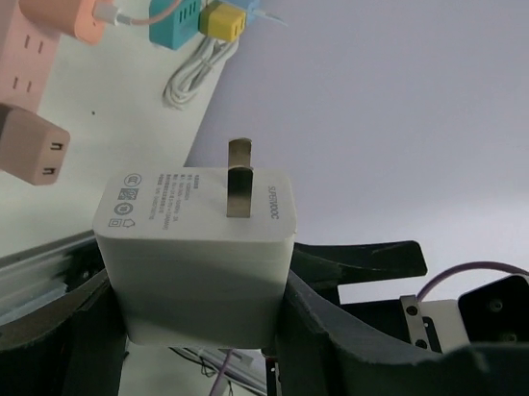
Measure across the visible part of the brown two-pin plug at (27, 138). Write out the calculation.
Real size ≈ 4.2 cm
Edges: (12, 174), (38, 116)
Size in the image = √((38 − 12)² + (174 − 116)²) = 64 px
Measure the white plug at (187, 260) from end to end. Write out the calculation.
Real size ≈ 5.4 cm
Edges: (111, 281), (294, 231)
Size in the image = √((294 − 111)² + (281 − 231)²) = 190 px
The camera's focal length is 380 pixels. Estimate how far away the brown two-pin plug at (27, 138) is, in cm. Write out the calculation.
Depth = focal length × real size ÷ size in the image = 380 × 4.2 ÷ 64 = 24.9 cm
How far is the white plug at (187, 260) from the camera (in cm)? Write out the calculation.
Depth = focal length × real size ÷ size in the image = 380 × 5.4 ÷ 190 = 10.8 cm
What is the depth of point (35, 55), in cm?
25.4
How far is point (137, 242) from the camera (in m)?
0.096
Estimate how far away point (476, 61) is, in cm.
66.3
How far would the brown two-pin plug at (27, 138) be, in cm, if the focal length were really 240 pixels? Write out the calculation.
Depth = focal length × real size ÷ size in the image = 240 × 4.2 ÷ 64 = 15.8 cm
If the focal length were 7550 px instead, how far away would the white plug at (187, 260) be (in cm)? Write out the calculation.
Depth = focal length × real size ÷ size in the image = 7550 × 5.4 ÷ 190 = 214.6 cm
